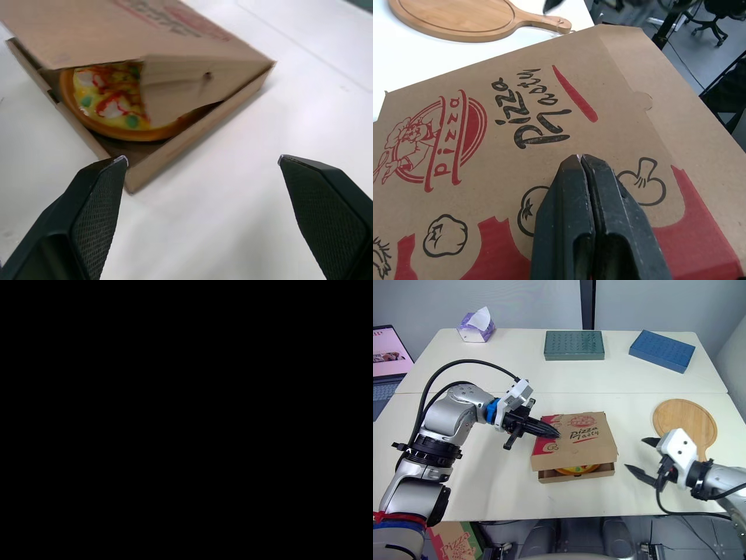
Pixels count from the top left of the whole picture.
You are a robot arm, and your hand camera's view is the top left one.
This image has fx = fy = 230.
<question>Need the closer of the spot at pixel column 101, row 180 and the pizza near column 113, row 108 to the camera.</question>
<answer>the spot at pixel column 101, row 180</answer>
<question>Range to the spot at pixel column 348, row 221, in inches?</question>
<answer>2.4 inches</answer>
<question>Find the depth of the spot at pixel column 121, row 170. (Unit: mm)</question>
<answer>97 millimeters</answer>
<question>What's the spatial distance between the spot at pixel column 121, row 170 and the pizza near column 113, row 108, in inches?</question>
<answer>5.0 inches</answer>
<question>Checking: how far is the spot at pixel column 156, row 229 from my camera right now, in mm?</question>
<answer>189 millimeters</answer>
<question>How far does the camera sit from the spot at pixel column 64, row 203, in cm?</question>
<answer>6.1 centimeters</answer>
